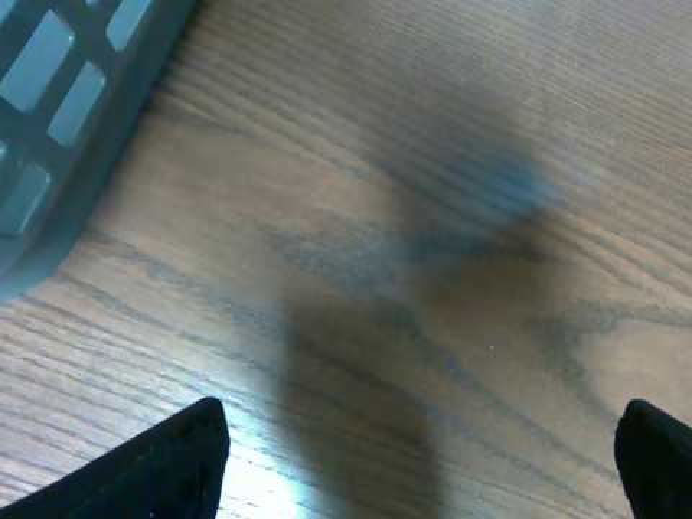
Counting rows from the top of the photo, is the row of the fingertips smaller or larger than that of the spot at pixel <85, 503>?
smaller
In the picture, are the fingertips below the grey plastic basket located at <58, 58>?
yes
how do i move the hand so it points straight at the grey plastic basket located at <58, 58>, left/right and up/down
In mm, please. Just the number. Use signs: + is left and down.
+101, -66
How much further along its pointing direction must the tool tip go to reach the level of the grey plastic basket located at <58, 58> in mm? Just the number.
72
